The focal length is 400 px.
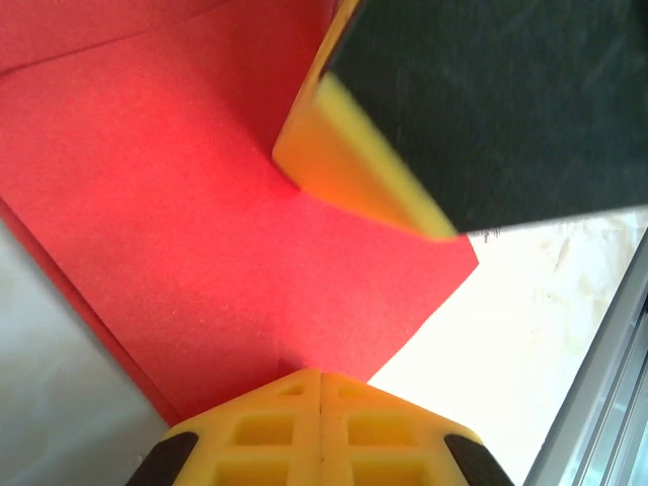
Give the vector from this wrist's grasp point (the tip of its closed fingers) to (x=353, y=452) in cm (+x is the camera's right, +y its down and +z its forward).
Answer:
(0.5, -0.4, -3.5)

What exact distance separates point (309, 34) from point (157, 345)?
80 millimetres

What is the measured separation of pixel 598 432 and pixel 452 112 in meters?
0.242

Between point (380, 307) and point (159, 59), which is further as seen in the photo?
point (380, 307)

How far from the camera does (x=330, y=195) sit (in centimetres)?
8.3

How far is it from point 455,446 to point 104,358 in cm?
6.1

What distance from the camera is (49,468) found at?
0.065 meters

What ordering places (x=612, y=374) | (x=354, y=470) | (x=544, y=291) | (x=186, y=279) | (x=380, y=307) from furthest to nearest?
(x=612, y=374) → (x=544, y=291) → (x=380, y=307) → (x=186, y=279) → (x=354, y=470)

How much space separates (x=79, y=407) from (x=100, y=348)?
0.034 feet

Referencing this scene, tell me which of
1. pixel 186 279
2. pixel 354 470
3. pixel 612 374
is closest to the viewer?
pixel 354 470

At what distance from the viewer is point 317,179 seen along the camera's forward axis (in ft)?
0.264

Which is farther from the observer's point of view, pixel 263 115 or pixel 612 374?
pixel 612 374

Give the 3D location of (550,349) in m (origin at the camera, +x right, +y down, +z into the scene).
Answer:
(0.104, 0.046, 0.176)

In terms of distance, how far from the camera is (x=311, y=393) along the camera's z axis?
0.256ft

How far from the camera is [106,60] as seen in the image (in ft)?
0.232

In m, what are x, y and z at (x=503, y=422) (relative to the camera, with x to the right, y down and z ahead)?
(0.071, 0.068, 0.151)

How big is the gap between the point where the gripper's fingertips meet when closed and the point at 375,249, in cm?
4.0

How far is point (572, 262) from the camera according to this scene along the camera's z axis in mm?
193

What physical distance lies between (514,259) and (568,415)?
0.099m

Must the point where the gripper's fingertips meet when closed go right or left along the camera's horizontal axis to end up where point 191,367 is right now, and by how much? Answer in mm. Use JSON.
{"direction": "left", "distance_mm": 26}

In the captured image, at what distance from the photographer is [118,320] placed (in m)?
0.071

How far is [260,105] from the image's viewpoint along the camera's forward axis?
8.9cm

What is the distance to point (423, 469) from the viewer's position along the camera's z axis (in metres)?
0.058

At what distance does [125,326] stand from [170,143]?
0.116 ft

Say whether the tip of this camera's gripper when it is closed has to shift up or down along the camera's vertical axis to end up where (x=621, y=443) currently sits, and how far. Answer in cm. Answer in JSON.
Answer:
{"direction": "down", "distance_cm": 8.1}

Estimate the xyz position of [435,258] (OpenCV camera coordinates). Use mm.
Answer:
(38, 4, 126)
